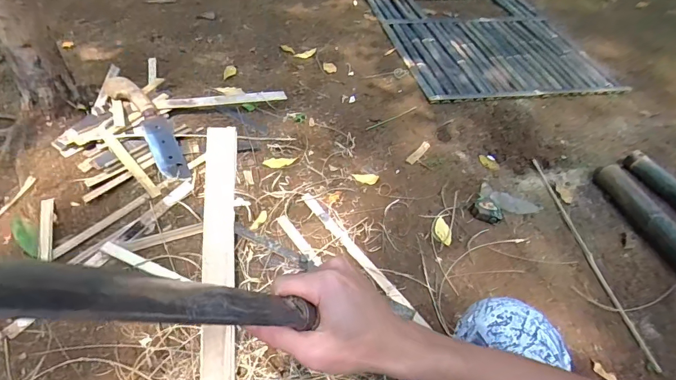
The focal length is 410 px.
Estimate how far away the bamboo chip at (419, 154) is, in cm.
135.2
